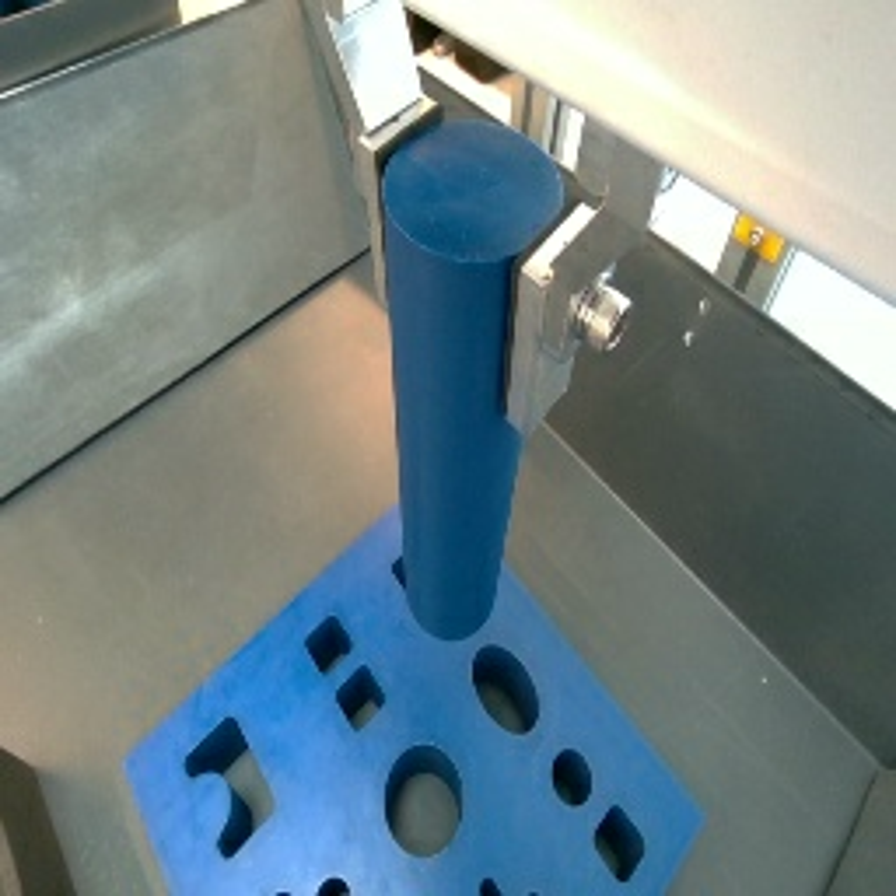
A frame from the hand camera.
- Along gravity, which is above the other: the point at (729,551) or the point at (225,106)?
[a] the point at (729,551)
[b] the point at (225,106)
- b
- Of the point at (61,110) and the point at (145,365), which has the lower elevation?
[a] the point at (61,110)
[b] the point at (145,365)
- b
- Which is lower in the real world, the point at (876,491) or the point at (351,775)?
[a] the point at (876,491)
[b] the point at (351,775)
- b
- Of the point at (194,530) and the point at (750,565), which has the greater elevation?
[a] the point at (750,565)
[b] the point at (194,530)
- a
